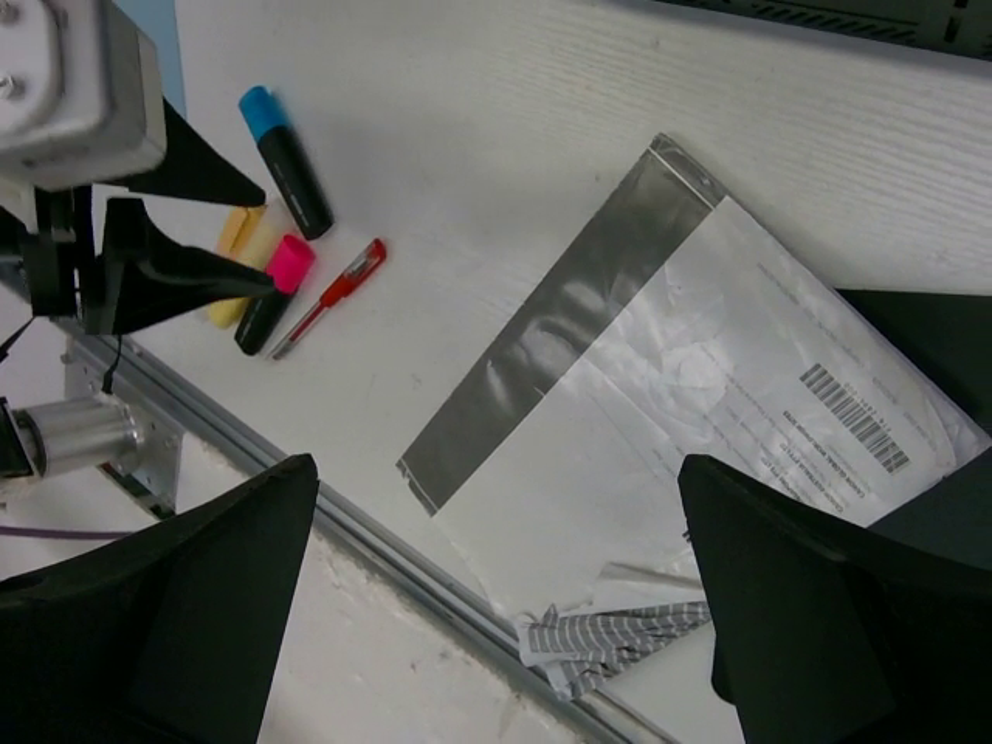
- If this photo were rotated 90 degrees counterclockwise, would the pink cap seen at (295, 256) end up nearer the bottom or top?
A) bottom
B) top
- A) bottom
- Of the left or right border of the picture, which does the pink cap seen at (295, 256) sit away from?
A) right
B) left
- A) right
